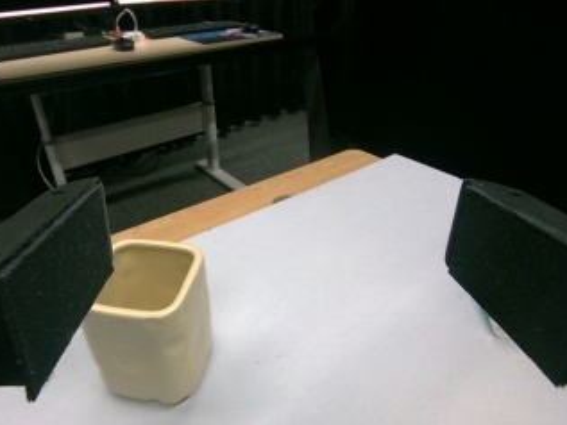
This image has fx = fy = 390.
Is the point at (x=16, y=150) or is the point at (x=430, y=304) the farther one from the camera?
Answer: the point at (x=16, y=150)
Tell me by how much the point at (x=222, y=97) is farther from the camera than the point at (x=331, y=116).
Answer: 0.76 metres
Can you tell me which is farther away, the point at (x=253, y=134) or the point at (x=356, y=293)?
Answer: the point at (x=253, y=134)
